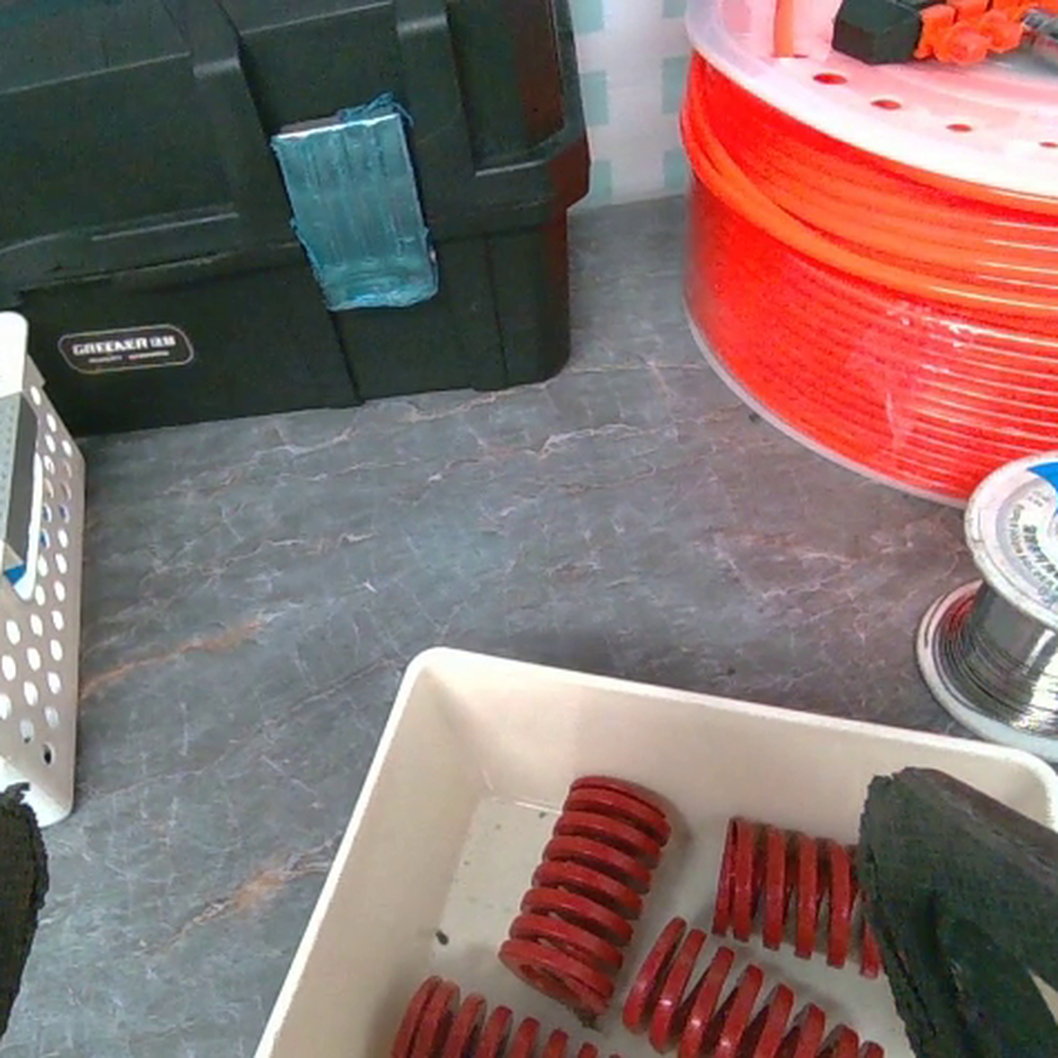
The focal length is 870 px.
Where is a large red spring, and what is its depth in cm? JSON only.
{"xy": [570, 932], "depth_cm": 20.8}
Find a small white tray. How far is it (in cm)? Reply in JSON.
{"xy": [485, 743], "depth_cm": 24.3}
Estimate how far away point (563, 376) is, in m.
0.391
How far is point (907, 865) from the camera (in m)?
0.088
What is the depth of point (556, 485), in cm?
34.9
